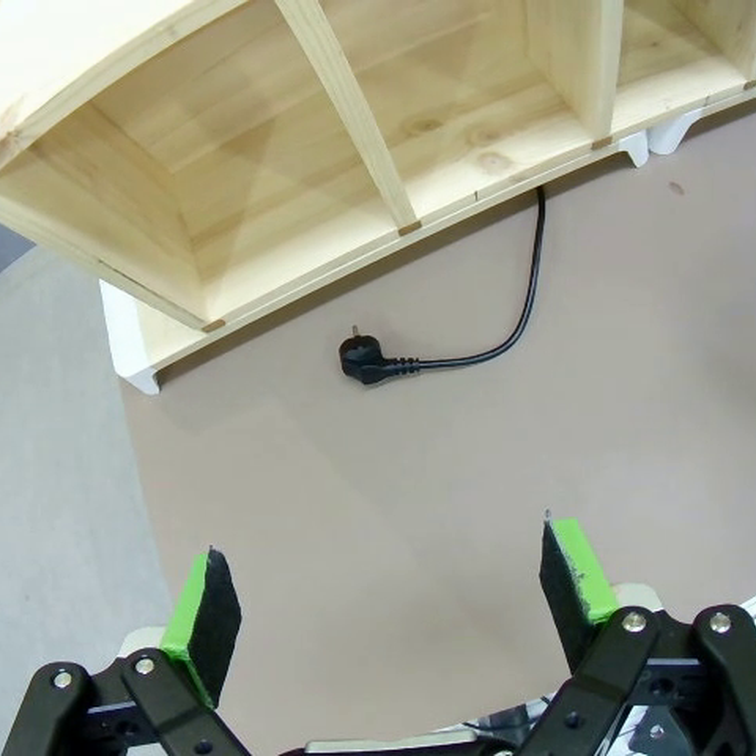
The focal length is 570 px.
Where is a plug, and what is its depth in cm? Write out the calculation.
Position in the image: (363, 361)
Edges: (341, 345), (397, 376)
Size in the image = sqrt((397 - 341)^2 + (376 - 345)^2) = 64 px
Real size ≈ 5.5 cm
Depth = focal length * real size / size in the image = 570 * 5.5 / 64 = 49.0 cm
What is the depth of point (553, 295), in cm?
46.5
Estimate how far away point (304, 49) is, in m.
0.253
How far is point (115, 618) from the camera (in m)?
1.487
